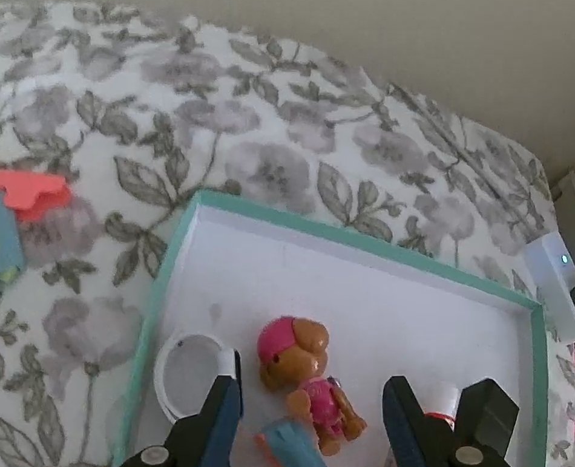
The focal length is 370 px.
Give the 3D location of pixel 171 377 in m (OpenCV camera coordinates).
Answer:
(-0.067, 0.080, 0.193)

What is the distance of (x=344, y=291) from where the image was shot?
0.248m

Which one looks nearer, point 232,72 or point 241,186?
point 241,186

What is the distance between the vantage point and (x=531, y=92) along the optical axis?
1.296ft

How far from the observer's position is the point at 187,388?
19.2cm

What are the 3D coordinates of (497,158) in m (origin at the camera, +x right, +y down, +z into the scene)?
(0.251, -0.099, 0.395)

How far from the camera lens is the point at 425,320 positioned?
254 millimetres

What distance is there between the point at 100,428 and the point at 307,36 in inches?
17.32

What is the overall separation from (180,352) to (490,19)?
1.511 ft

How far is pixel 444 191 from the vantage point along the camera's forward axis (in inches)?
12.90

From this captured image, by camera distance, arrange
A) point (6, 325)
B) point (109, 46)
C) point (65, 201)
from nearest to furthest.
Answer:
point (6, 325), point (65, 201), point (109, 46)

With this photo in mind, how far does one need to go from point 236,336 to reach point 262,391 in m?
0.036

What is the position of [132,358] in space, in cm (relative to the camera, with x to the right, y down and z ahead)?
(-9.2, 7.0, 19.5)

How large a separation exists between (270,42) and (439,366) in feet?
1.174

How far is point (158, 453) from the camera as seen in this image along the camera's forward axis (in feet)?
0.231

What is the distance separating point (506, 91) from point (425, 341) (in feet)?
1.205

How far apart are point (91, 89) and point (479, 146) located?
412 mm

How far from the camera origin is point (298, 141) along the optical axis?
30.7 centimetres

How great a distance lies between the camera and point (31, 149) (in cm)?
24.1

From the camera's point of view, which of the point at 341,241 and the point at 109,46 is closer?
the point at 341,241

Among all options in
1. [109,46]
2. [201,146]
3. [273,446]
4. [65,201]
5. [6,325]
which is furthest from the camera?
[109,46]

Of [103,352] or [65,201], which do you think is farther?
[65,201]

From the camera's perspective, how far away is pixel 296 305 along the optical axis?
0.234 m
